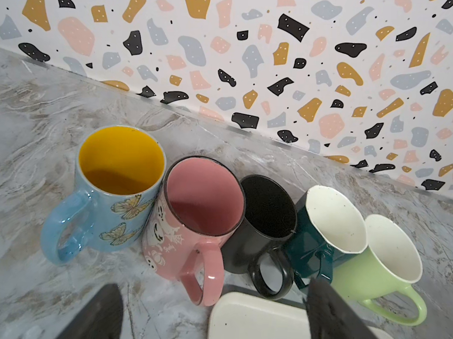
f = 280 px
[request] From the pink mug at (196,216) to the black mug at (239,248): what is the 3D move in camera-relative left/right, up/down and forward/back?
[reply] right by 2.0 inches, down by 1.0 inches, back by 1.3 inches
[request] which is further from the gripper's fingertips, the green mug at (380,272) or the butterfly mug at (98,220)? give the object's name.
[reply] the green mug
